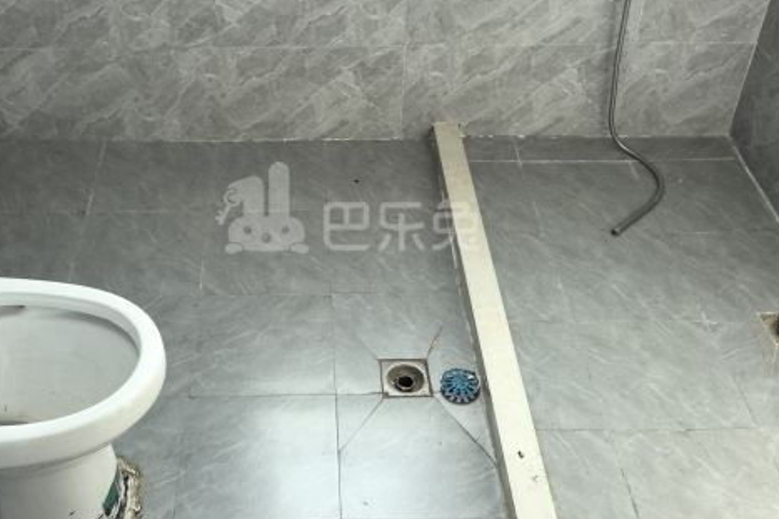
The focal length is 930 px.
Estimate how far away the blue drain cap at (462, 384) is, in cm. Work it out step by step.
Endpoints: (439, 387), (481, 386)
True span ≈ 8.4 cm
Span in pixels = √((481 − 439)² + (387 − 386)²) = 42 px
Distance = focal length × true span ÷ span in pixels = 930 × 8.4 ÷ 42 = 186.0 cm
